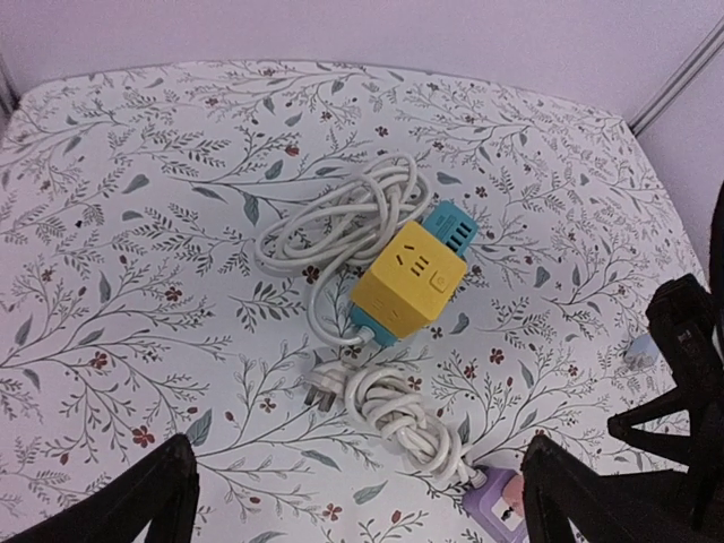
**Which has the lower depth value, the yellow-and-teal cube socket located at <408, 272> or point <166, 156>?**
yellow-and-teal cube socket located at <408, 272>

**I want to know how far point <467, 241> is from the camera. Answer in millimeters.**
373

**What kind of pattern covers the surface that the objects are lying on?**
It has a pattern of leafy sprigs and small reddish flowers on a white background.

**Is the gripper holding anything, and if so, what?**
No object can be seen held in the gripper.

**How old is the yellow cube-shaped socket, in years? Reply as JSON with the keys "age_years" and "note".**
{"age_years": null, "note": "The photo can't show how old the socket is."}

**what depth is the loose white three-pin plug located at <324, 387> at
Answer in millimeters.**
289

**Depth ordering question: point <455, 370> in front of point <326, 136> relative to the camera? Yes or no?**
yes

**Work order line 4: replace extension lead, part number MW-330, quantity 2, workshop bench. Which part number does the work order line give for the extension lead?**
The part number given is MW-330.

